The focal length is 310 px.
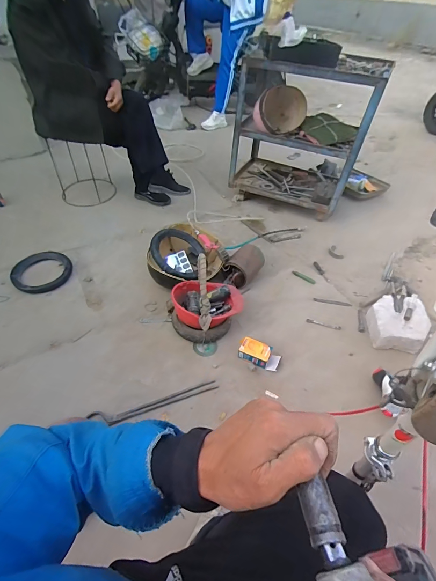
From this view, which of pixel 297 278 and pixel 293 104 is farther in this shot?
pixel 293 104

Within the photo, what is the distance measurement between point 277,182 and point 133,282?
3.679 feet

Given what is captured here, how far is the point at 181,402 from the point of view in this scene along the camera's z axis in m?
1.042

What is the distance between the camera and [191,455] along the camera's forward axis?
0.871 feet

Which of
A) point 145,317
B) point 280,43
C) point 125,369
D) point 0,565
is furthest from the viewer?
point 280,43

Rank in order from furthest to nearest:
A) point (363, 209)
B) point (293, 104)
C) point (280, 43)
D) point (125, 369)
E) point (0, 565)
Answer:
point (363, 209) → point (293, 104) → point (280, 43) → point (125, 369) → point (0, 565)

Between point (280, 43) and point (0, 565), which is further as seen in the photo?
point (280, 43)

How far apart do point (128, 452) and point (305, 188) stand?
1.936 m

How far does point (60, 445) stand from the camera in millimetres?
325

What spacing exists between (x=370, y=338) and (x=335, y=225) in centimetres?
87.8

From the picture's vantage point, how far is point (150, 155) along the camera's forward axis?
1739 millimetres

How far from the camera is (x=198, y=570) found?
422 millimetres

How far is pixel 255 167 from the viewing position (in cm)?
211.8

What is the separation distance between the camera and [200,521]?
2.553 feet

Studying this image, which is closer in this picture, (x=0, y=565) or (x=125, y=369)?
(x=0, y=565)

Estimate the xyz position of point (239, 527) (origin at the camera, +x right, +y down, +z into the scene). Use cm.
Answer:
(3.3, 35.9, 45.0)

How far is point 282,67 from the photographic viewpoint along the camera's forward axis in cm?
154.5

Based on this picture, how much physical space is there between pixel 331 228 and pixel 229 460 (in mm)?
1826

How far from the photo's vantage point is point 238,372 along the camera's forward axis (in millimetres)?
1131

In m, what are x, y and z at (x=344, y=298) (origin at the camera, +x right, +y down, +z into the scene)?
(0.568, 0.039, 1.434)

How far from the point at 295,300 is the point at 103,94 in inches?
53.02

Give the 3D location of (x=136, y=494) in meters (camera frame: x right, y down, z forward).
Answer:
(-0.078, 0.198, 0.283)

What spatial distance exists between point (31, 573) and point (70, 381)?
3.416ft
